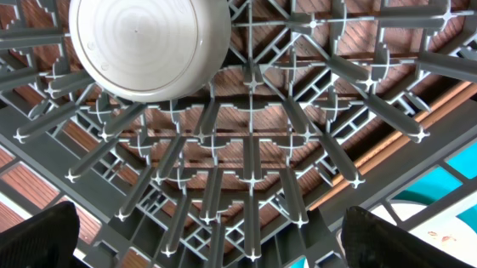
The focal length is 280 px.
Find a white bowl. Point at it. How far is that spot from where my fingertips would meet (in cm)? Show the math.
Where the fingertips would meet: at (209, 217), depth ~ 9.5 cm
White bowl: at (151, 25), depth ~ 17.5 cm
Ahead = object depth - fingertip depth = 17.5 - 9.5 = 8.0 cm
Right of the fingertips ~ -3.7 cm
Down from the fingertips ~ -9.4 cm
Total distance = sqrt(ahead**2 + right**2 + down**2) = sqrt(8.0**2 + (-3.7)**2 + (-9.4)**2) = 12.9 cm
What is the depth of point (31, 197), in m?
0.356
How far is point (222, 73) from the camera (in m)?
0.267
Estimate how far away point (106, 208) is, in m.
0.290
